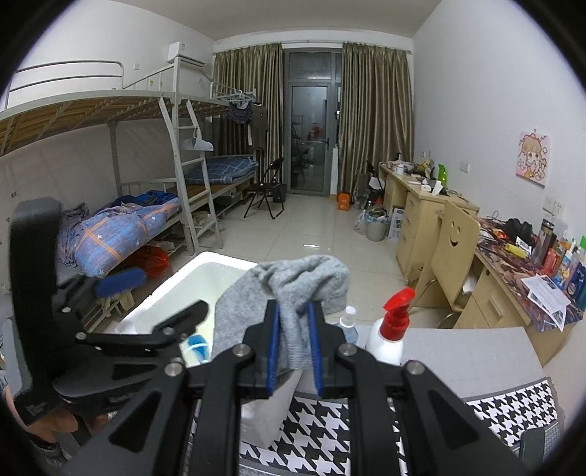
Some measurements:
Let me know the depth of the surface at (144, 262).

1.50 m.

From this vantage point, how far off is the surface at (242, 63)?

2.74 m.

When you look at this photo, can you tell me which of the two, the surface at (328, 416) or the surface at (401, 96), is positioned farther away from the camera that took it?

The surface at (401, 96).

